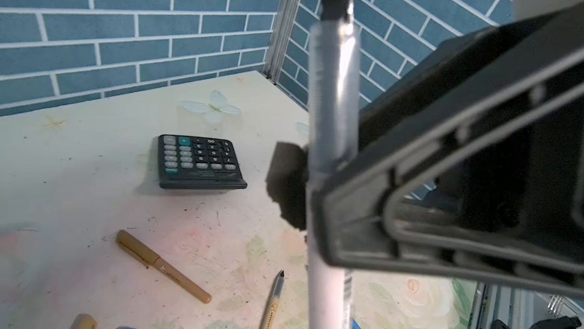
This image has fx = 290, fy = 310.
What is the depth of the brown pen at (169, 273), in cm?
35.1
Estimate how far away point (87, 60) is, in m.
0.456
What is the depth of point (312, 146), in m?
0.062
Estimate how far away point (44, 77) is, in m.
0.427
